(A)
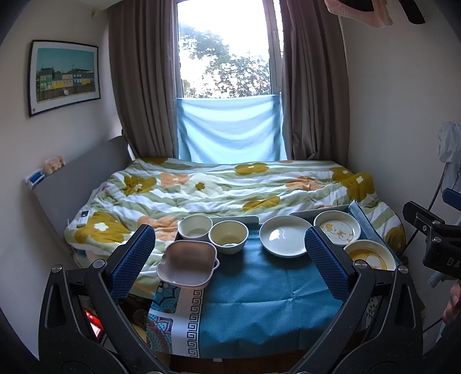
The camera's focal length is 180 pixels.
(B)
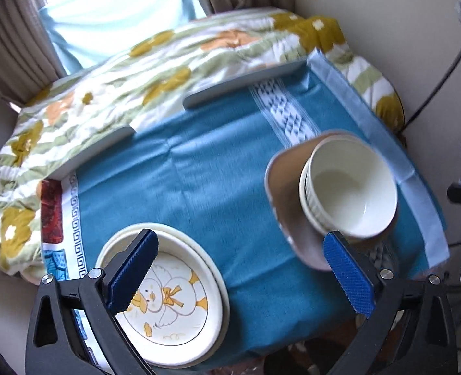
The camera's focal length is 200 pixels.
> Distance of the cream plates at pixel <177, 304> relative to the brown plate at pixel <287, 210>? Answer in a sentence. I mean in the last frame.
Measured in 3D, the distance from the brown plate at pixel <287, 210> to the cream plates at pixel <177, 304> is 17.3 cm.
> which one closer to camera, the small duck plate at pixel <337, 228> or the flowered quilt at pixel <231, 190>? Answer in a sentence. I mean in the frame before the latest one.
The small duck plate at pixel <337, 228> and the flowered quilt at pixel <231, 190> differ in depth, and the closer of them is the small duck plate.
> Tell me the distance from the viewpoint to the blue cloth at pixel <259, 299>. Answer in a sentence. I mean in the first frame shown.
The blue cloth at pixel <259, 299> sits 33.6 cm from the camera.
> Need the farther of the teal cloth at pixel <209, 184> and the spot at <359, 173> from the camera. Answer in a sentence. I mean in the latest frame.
Between the teal cloth at pixel <209, 184> and the spot at <359, 173>, the one lying at greater depth is the teal cloth at pixel <209, 184>.
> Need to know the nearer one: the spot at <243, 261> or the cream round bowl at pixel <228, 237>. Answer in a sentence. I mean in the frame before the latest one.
Checking the spot at <243, 261> against the cream round bowl at pixel <228, 237>, the one with less depth is the spot at <243, 261>.
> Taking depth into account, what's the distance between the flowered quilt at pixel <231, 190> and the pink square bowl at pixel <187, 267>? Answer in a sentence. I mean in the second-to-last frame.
The Euclidean distance from the flowered quilt at pixel <231, 190> to the pink square bowl at pixel <187, 267> measures 73.1 cm.
